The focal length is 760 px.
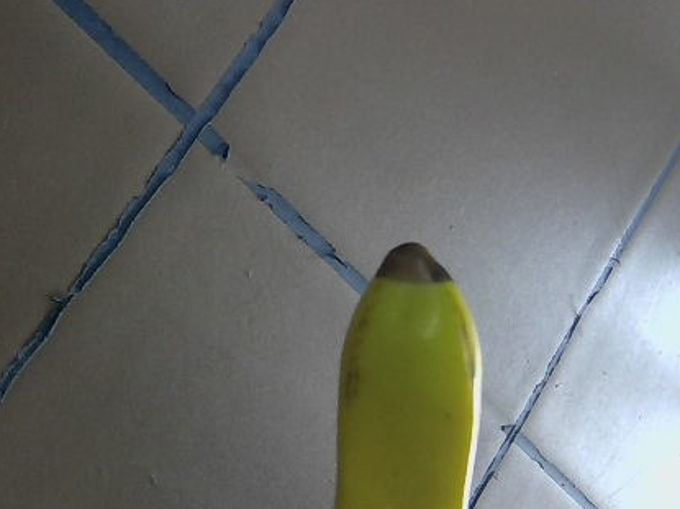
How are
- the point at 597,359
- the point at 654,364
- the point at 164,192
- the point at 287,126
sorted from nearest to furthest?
the point at 164,192 < the point at 287,126 < the point at 597,359 < the point at 654,364

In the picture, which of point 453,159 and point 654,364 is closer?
point 453,159

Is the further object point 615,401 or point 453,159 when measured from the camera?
point 615,401

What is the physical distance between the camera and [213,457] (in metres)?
0.44

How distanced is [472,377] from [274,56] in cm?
27.5

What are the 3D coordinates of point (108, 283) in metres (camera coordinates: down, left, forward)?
(0.015, 0.115, 0.372)

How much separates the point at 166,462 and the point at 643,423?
0.54 m

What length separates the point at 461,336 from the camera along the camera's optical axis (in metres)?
0.17

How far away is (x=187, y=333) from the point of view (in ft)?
1.34

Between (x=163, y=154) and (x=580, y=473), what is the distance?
0.53 m

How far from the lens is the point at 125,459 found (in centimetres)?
40.0

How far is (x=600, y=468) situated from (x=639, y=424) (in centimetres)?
6.9

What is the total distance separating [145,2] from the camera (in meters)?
0.35

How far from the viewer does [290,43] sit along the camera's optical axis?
41.2 cm

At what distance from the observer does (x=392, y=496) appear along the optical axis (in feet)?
0.59

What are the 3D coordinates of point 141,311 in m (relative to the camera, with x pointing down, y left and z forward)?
(0.030, 0.102, 0.388)

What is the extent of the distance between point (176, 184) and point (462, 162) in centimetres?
21.8

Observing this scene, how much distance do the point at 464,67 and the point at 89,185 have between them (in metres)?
0.27

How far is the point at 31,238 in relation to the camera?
34.2 cm

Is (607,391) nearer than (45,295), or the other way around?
(45,295)

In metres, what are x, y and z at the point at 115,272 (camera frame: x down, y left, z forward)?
(0.009, 0.112, 0.373)

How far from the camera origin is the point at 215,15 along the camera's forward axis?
1.243ft

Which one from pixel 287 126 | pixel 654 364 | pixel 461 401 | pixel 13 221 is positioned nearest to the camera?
pixel 461 401
